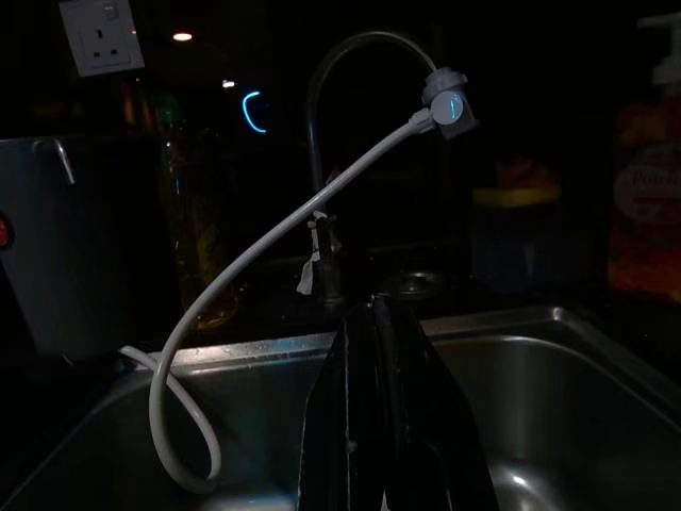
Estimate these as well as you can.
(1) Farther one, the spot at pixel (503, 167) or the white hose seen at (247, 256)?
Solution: the spot at pixel (503, 167)
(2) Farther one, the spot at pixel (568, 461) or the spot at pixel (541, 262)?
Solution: the spot at pixel (541, 262)
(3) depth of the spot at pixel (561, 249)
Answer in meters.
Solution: 0.493 m
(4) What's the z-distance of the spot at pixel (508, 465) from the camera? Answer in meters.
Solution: 0.482 m
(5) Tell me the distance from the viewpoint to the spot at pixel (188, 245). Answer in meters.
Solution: 0.485 m
